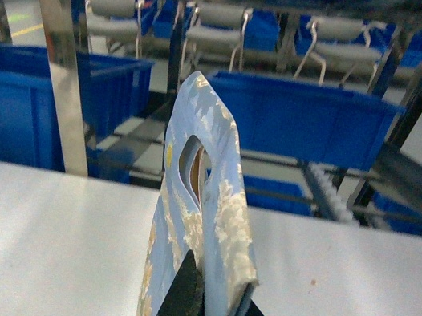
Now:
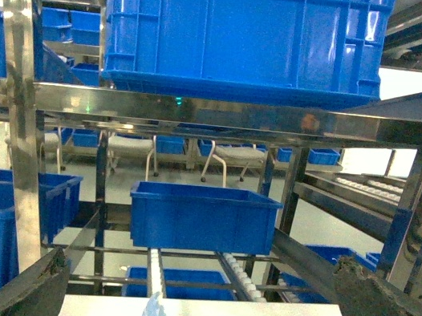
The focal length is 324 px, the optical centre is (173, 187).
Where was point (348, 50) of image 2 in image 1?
out of view
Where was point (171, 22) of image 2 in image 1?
out of view
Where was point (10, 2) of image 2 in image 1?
out of view
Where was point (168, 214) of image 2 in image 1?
[248, 109]
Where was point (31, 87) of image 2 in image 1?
out of view
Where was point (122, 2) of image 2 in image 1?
out of view
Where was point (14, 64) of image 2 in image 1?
out of view
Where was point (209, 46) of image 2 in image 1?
out of view
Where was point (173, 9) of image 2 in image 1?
out of view
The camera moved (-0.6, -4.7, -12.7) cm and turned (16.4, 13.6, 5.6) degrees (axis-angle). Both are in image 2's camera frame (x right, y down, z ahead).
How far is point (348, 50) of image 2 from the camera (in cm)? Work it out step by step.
Same point in image 1: out of view, so can't triangulate
Estimated depth ≈ 45.7 cm
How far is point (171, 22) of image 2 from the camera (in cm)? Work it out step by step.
Same point in image 1: out of view, so can't triangulate
Estimated depth ≈ 43.4 cm
